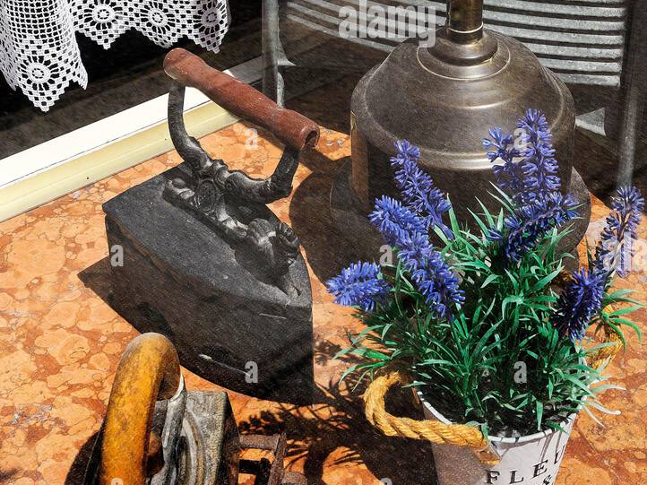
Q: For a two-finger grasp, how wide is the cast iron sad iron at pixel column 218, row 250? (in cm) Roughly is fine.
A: 12 centimeters.
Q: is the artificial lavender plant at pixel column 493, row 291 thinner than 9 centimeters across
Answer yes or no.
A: No.
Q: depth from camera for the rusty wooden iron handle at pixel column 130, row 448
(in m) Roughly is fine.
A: 0.94 meters.
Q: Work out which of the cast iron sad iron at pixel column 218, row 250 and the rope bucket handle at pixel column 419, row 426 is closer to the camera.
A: The rope bucket handle.
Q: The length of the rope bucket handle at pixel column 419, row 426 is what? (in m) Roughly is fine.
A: 0.09 meters.
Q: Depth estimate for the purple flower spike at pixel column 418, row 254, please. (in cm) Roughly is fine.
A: 101 centimeters.
